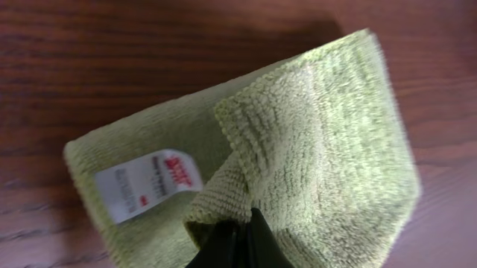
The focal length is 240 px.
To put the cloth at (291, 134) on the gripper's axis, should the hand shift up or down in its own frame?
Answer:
For pointing at the cloth at (291, 134), the required vertical shift in the gripper's frame is up.
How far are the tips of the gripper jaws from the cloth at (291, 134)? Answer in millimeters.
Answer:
About 45 millimeters from the cloth at (291, 134).
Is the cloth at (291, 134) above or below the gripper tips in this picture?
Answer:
The cloth at (291, 134) appears above the gripper tips in the picture.
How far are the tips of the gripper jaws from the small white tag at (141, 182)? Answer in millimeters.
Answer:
About 39 millimeters from the small white tag at (141, 182).
